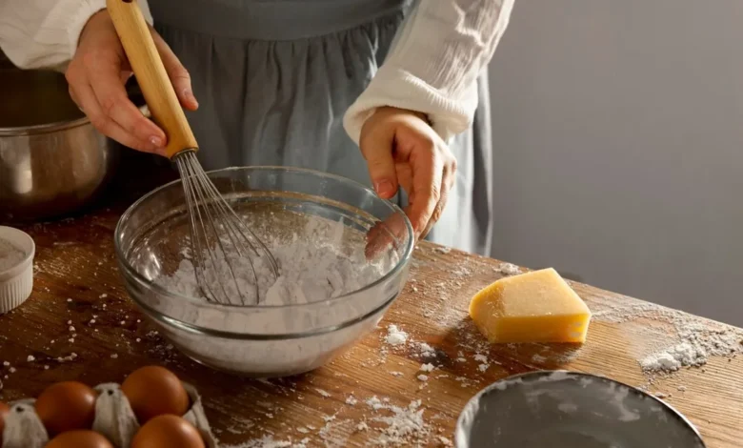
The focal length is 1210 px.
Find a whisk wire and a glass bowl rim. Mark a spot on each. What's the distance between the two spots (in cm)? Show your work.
Whisk wire: at (195, 232), depth ~ 101.5 cm
Glass bowl rim: at (265, 308), depth ~ 89.2 cm
Offset in the image plane ~ 8.8 cm
Depth offset = 101.5 - 89.2 = 12.3 cm
Total distance = sqrt(offset in the image plane**2 + depth offset**2) = sqrt(8.8**2 + 12.3**2) = 15.1 cm
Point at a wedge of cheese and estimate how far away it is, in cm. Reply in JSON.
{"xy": [531, 310], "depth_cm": 102.3}
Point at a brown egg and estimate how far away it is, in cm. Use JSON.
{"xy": [155, 393], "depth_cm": 87.3}
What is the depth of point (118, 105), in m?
1.020
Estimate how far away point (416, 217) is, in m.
1.036
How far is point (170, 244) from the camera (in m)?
1.063
